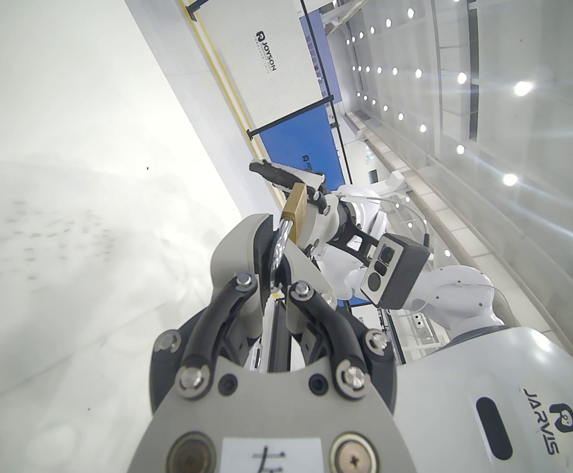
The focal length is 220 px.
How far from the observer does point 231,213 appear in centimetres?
62.9

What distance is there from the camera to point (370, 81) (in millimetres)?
9681

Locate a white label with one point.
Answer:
[272,453]

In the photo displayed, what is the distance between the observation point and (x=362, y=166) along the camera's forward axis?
9005 mm

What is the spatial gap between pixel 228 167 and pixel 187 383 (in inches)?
95.18

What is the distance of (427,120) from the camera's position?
309.57 inches

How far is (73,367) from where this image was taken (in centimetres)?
20.4

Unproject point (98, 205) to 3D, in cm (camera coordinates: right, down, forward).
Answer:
(-23.4, -4.2, 26.8)

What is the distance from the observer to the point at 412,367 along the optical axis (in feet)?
1.180

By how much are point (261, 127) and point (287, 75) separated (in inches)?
27.98

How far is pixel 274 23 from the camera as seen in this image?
2.188 m

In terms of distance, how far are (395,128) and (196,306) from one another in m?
11.953

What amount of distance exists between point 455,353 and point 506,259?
30.318ft

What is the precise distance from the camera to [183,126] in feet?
1.598

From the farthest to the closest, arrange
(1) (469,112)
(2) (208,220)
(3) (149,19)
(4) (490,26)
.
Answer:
(1) (469,112), (4) (490,26), (3) (149,19), (2) (208,220)

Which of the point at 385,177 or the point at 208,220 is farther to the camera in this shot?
the point at 385,177

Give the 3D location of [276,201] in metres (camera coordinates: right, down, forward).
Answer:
(-0.039, -0.622, 3.703)

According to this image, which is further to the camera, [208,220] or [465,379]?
[208,220]
